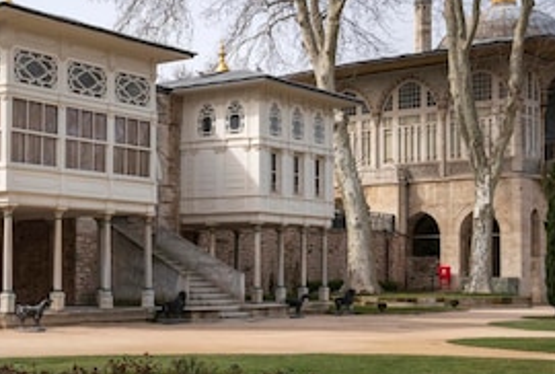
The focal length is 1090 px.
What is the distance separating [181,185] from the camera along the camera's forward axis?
36.3m

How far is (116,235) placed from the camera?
3240 centimetres

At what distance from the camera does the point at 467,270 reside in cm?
5014

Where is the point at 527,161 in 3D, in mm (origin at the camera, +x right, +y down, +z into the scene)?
(10569, -1069, 48716)

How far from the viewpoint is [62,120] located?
27566mm

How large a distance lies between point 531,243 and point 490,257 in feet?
18.3

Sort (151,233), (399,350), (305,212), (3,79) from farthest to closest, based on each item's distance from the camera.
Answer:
(305,212) → (151,233) → (3,79) → (399,350)

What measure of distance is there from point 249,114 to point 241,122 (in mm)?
392

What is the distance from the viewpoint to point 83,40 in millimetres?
28296

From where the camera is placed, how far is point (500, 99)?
49.4 meters

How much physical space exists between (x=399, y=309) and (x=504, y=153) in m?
12.7

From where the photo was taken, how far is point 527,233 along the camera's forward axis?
47893 millimetres

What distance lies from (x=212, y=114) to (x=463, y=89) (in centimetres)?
1069

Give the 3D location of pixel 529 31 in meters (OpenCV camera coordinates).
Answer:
(11.21, -6.96, 51.54)

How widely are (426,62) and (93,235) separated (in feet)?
72.5

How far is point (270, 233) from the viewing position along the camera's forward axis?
41166 millimetres

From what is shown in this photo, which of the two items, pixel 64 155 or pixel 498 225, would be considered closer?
pixel 64 155

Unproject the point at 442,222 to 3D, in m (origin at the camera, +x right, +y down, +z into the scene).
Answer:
(7.27, 1.62, 50.04)

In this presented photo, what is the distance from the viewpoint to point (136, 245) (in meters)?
32.1

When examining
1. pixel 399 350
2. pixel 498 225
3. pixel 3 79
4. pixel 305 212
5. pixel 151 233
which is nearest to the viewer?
pixel 399 350

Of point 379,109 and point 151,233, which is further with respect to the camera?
point 379,109

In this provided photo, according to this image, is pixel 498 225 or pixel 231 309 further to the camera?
pixel 498 225

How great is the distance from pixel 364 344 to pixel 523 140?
2936cm
